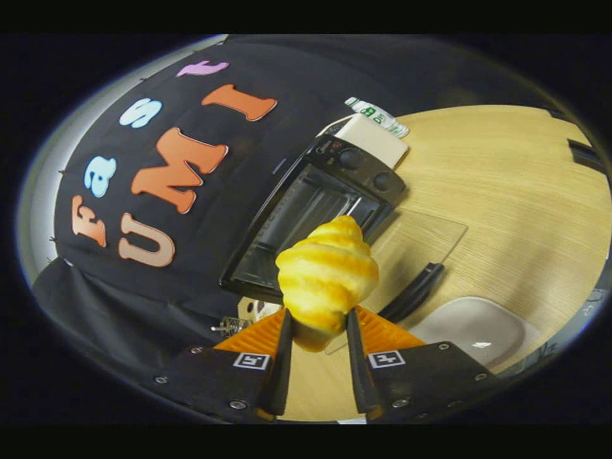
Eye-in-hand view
distance from camera to the spot at pixel 234,151 in cm? Number only.
68.1
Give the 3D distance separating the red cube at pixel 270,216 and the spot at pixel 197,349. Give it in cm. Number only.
red cube not visible
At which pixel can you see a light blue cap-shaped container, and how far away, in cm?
not in the image
Compute the depth of the croissant at pixel 327,276 in camera coordinates. Give it in cm. Number only.
12.9
